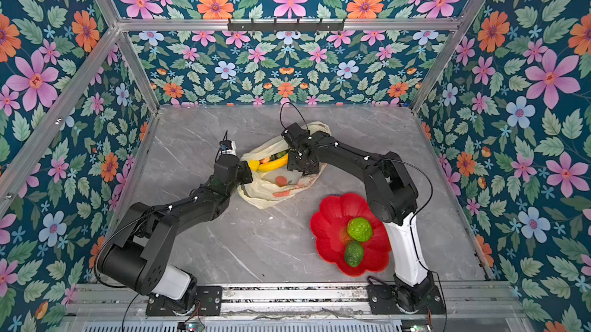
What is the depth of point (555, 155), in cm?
66.3
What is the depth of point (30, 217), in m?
0.651
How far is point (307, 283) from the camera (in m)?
0.790
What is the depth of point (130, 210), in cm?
48.1
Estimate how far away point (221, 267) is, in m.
0.817
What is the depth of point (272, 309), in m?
0.745
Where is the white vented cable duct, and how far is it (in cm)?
(307, 331), 71.6 cm
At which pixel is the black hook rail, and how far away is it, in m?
(321, 25), 0.936 m
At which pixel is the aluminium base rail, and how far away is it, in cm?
(332, 303), 75.5 cm
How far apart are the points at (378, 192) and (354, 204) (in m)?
0.375
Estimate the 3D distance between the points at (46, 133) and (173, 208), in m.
0.383
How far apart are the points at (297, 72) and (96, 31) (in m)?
0.726
